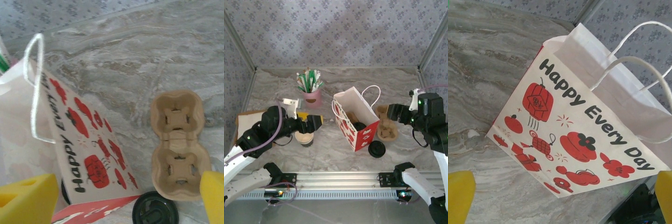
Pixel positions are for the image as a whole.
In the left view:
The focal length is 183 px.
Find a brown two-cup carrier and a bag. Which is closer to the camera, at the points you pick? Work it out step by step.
Brown two-cup carrier: pixel (178, 147), depth ≈ 34.8 cm
Bag: pixel (84, 154), depth ≈ 23.0 cm
Compare the depths: 23.0 < 34.8
Answer: bag
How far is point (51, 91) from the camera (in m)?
0.252
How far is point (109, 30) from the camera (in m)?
0.603
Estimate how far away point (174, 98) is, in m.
0.391
